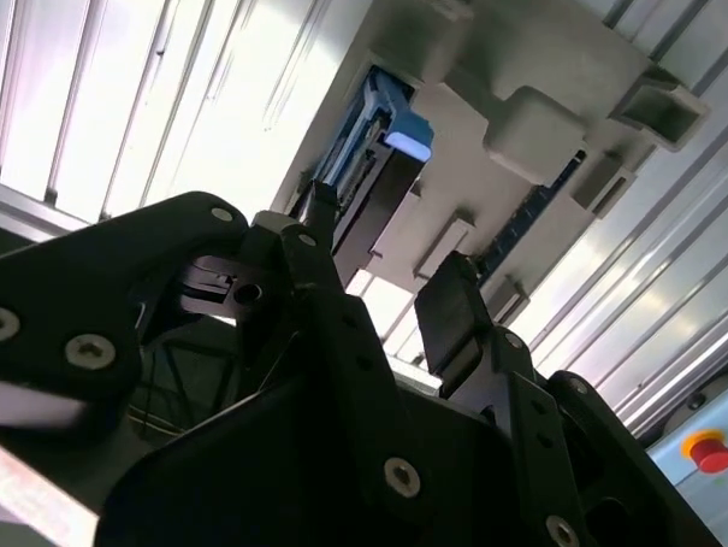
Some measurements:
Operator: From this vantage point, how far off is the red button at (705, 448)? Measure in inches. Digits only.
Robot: 16.2
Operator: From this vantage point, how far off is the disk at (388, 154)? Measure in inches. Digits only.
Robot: 6.9
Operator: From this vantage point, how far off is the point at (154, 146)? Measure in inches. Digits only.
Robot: 12.9
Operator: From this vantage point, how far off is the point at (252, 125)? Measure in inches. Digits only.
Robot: 12.7
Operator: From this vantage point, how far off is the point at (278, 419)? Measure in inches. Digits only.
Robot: 2.9
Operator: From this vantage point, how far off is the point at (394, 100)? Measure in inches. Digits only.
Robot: 7.7
